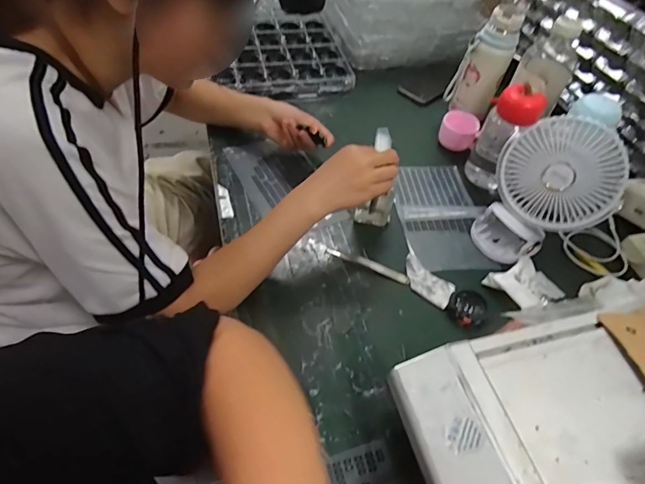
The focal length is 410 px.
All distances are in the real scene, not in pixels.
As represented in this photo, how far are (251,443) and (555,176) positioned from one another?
517mm

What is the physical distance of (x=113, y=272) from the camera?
1.467 ft

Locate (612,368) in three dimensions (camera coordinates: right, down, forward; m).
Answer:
(0.258, 0.113, 0.365)

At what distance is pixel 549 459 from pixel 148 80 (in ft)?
2.385

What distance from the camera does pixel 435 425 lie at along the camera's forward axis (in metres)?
0.339

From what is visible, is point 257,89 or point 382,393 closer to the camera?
point 382,393

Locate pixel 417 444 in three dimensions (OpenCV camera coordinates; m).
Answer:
(0.079, 0.169, 0.341)

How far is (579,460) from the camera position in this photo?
1.027 feet

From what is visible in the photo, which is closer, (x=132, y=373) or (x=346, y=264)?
(x=132, y=373)

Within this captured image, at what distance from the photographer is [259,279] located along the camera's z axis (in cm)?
52.8

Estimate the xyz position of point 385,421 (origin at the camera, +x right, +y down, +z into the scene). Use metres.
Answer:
(0.071, 0.204, 0.465)

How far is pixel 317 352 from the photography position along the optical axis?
0.511 metres

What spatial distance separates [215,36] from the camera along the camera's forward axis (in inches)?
19.21

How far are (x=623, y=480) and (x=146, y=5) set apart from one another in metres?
0.564

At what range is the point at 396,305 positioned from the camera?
0.562 m

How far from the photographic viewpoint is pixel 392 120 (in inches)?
35.17

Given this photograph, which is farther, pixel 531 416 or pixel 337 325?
pixel 337 325

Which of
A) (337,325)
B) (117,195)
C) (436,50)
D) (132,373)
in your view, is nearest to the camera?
(132,373)

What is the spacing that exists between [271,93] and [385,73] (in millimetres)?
303

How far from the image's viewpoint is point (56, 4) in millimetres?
447

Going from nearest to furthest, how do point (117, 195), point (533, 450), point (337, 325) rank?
point (533, 450) < point (117, 195) < point (337, 325)

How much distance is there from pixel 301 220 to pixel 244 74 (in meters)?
0.519

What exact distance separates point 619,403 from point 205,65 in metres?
0.573
